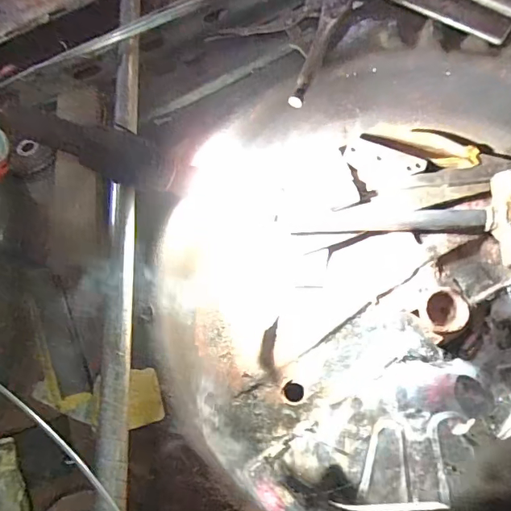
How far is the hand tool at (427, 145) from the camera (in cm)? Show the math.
Edges: (373, 126), (478, 165)
True size across the view ≈ 16.5 cm
Size in pixels = √((478 − 373)² + (165 − 126)²) = 112 px
Focal length ≈ 470 px
Depth = focal length × true size ÷ size in pixels = 470 × 16.5 ÷ 112 = 69.2 cm
